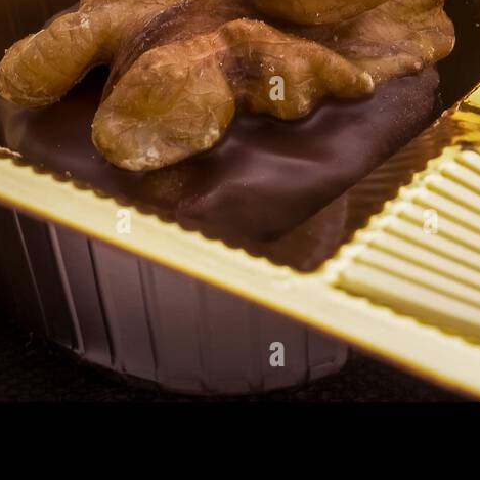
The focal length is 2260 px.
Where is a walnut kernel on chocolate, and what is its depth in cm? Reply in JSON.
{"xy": [241, 19], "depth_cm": 14.3}
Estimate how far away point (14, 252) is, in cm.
14.0
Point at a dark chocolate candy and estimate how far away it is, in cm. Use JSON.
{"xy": [242, 161], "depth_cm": 14.2}
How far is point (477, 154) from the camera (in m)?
0.138
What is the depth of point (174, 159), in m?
0.140
